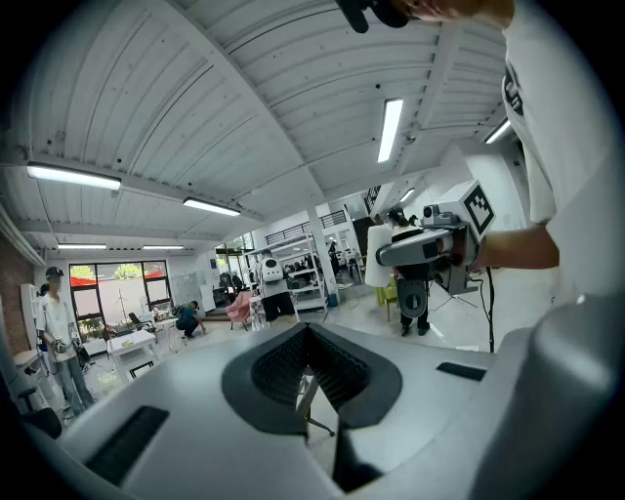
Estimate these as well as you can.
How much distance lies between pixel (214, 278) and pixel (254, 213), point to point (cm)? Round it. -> 361 cm or so.
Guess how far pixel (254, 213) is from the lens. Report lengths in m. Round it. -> Pixel (254, 213) sits about 3.79 m away.
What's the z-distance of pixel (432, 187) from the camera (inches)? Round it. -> Looks like 139 in.
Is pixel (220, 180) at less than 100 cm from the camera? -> no
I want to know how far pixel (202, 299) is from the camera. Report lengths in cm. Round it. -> I'd estimate 477 cm.
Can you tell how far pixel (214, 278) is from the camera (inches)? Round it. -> Looks like 211 in.
